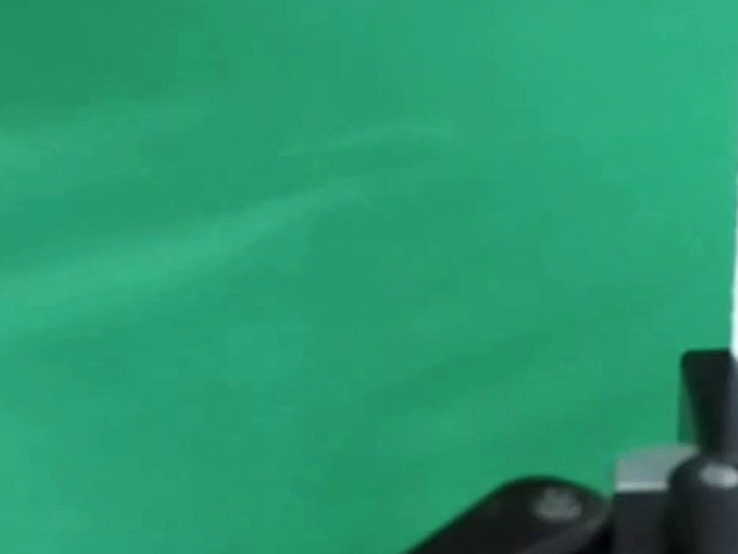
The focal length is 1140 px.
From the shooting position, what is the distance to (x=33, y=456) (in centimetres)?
30.3

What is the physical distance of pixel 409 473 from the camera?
320 mm

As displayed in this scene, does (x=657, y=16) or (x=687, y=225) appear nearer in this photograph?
(x=687, y=225)

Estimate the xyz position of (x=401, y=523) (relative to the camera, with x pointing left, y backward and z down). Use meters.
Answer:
(-0.009, -0.312, 0.067)

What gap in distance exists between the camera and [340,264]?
1.151 feet

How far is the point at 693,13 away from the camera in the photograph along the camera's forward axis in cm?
45.2

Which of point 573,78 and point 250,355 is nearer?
point 250,355

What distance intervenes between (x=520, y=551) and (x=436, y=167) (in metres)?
0.28

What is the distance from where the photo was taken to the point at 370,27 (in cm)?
40.7

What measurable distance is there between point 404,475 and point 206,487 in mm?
52

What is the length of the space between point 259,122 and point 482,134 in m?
0.07

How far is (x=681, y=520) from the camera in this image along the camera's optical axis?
116 mm

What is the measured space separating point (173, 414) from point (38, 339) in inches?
1.57

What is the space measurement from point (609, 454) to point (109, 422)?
0.14m

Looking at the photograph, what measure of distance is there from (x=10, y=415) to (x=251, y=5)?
16.4cm

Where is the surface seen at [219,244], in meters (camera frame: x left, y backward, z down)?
(0.042, -0.346, -0.009)

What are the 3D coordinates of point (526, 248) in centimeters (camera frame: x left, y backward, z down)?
(-5.1, -37.0, -0.9)

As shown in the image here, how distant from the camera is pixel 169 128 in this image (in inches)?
14.35

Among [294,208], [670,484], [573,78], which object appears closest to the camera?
[670,484]

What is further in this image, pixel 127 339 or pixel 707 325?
pixel 707 325

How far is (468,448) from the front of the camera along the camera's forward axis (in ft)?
1.08

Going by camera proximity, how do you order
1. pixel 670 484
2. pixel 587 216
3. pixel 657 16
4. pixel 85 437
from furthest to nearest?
pixel 657 16
pixel 587 216
pixel 85 437
pixel 670 484

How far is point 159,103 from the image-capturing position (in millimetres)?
369
